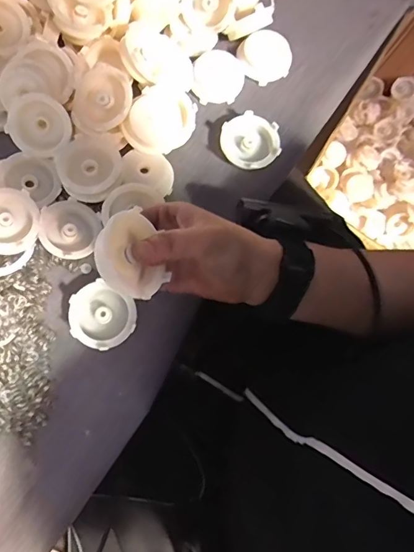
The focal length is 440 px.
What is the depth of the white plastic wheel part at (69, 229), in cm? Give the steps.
Edge pixels: (39, 228), (101, 228)
Actual size ~ 5.4 cm
Size in pixels = 101 - 39 = 62 px
Depth = focal length * actual size / size in pixels = 440 * 5.4 / 62 = 38.3 cm
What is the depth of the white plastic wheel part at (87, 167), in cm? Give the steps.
Edge pixels: (54, 163), (121, 163)
Actual size ~ 5.7 cm
Size in pixels = 121 - 54 = 67 px
Depth = focal length * actual size / size in pixels = 440 * 5.7 / 67 = 37.4 cm
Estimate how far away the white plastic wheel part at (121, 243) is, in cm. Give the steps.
Edge pixels: (116, 213), (145, 300)
Actual size ~ 5.8 cm
Size in pixels = sqrt((145 - 116)**2 + (300 - 213)**2) = 92 px
Depth = focal length * actual size / size in pixels = 440 * 5.8 / 92 = 27.7 cm
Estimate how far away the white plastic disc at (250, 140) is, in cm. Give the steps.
Edge pixels: (219, 140), (280, 140)
Actual size ~ 5.8 cm
Size in pixels = 280 - 219 = 61 px
Depth = focal length * actual size / size in pixels = 440 * 5.8 / 61 = 41.8 cm
